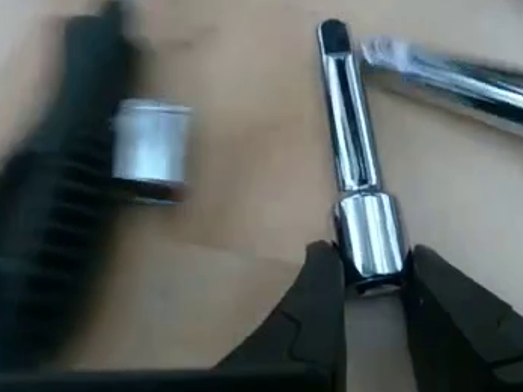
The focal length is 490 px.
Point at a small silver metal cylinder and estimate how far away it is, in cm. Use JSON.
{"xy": [152, 119], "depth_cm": 11.3}
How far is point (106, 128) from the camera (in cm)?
10.7
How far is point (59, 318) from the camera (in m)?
0.09
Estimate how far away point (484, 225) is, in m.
0.11
